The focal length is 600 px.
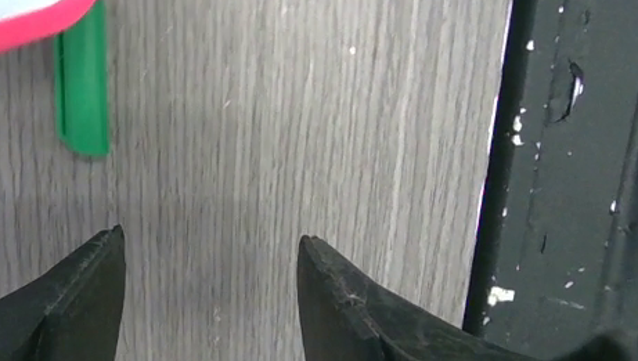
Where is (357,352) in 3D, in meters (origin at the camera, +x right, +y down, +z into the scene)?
(0.005, 0.024, 0.087)

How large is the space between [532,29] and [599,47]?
23 mm

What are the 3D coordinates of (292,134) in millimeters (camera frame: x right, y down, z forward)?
(-9, -14, 179)

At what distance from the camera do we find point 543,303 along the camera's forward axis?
0.216 metres

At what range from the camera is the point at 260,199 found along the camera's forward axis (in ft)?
0.597

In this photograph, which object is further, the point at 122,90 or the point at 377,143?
the point at 377,143

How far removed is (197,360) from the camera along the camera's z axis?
0.191 meters

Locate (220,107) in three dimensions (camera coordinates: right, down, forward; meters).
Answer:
(-0.029, -0.021, 0.172)

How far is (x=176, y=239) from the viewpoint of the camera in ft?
0.586

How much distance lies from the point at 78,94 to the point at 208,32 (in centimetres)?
4.0

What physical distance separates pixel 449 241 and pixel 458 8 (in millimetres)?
72

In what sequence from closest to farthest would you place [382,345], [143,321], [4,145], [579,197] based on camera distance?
[382,345], [4,145], [143,321], [579,197]

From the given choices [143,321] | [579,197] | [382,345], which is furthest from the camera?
[579,197]

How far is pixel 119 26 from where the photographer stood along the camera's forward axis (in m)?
0.158

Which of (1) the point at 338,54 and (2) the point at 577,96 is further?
(2) the point at 577,96

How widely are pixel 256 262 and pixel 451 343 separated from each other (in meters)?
0.110

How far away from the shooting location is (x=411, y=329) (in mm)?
89

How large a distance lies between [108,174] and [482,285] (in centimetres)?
12.8

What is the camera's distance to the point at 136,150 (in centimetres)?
16.8

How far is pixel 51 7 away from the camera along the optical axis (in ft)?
0.392

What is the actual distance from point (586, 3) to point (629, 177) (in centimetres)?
5.9

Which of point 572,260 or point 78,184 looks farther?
point 572,260

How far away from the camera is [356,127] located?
184 millimetres
